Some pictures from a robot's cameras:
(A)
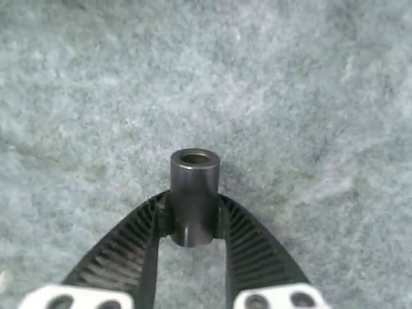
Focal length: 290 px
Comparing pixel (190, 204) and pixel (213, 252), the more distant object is pixel (213, 252).
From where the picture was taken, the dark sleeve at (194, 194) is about 10.6 cm away.
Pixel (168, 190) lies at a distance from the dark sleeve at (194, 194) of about 2.4 cm.
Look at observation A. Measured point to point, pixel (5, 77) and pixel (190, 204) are 9.2 cm apart.
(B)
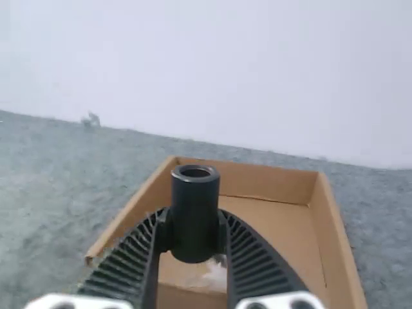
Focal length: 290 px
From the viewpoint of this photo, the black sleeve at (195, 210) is 10.8 cm away.
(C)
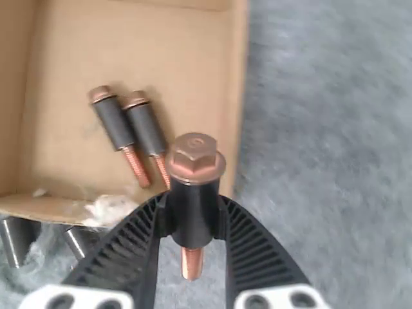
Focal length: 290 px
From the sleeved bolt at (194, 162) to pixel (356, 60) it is 19.4 cm.
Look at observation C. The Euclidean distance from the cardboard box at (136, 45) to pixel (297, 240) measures 19.3 cm.
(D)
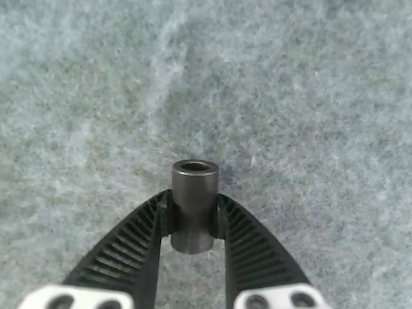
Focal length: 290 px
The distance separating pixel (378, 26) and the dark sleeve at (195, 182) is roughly 10.0 cm.
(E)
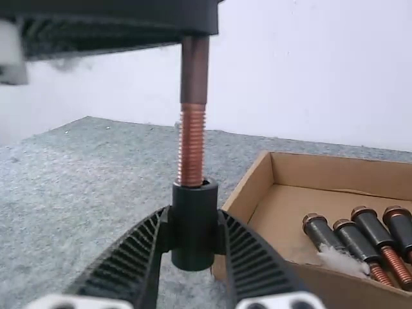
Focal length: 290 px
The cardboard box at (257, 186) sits 28.7 cm from the camera.
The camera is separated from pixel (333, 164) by 29.5 cm.
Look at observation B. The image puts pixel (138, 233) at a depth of 10.2 cm.
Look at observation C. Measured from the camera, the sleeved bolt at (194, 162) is 10.1 cm away.
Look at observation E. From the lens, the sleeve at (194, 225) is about 11.2 cm away.
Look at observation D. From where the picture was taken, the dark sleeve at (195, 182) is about 11.0 cm away.
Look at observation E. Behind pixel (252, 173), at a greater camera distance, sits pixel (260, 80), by 17.0 cm.
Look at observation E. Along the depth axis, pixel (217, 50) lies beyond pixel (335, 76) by 7.2 cm.
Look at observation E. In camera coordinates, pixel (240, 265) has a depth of 8.8 cm.
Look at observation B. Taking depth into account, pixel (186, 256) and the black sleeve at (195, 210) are 2.2 cm apart.
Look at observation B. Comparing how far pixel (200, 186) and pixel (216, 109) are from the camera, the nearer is pixel (200, 186).
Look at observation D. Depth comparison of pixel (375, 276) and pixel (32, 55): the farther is pixel (375, 276).
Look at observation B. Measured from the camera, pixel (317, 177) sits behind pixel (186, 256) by 16.2 cm.
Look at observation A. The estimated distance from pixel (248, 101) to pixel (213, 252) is 7.0 cm.
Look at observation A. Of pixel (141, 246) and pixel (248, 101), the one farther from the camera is pixel (248, 101).
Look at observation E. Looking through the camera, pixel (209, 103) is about 50.8 cm away.
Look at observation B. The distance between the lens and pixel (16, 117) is 53.5 cm.
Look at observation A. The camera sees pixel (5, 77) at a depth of 11.8 cm.
